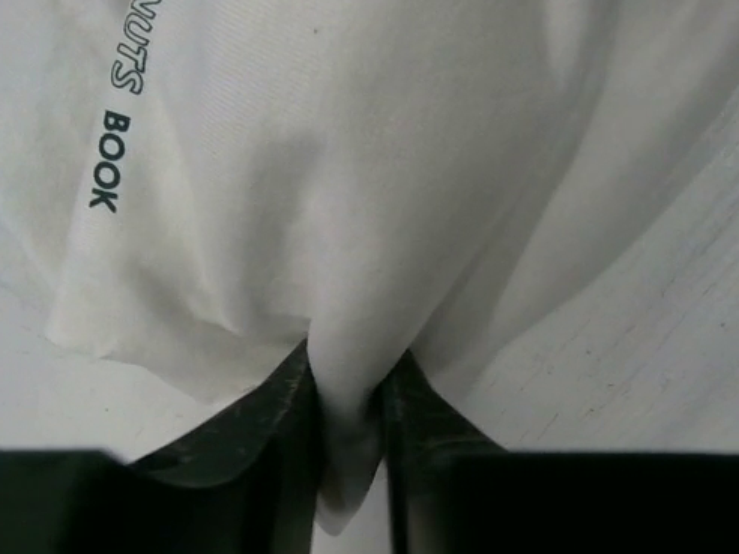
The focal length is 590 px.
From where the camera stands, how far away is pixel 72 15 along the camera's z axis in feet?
0.455

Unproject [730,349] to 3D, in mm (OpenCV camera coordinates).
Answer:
(81, 16, 129)

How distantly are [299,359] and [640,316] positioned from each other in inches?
3.05

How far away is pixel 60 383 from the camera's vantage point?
0.643 feet

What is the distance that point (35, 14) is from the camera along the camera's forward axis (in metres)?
0.143

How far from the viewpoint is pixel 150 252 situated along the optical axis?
0.419 feet

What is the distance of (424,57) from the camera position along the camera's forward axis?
0.099m

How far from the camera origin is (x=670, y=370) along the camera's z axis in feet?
0.440

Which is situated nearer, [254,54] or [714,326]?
[254,54]

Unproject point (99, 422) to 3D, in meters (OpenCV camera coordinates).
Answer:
(-0.090, 0.048, 0.195)

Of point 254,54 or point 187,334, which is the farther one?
point 187,334

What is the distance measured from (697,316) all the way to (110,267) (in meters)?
0.129

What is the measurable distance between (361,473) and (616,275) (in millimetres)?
73

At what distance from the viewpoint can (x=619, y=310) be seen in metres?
0.134

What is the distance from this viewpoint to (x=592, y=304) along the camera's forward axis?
5.34 inches

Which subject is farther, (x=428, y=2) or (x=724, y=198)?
(x=724, y=198)

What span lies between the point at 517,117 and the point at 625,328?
0.193ft

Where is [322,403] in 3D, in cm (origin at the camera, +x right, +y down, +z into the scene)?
(-1.0, 2.7, 12.4)

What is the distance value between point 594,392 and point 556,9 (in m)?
0.086

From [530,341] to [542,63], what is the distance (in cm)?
6.6

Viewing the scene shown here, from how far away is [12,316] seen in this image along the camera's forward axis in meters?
0.195
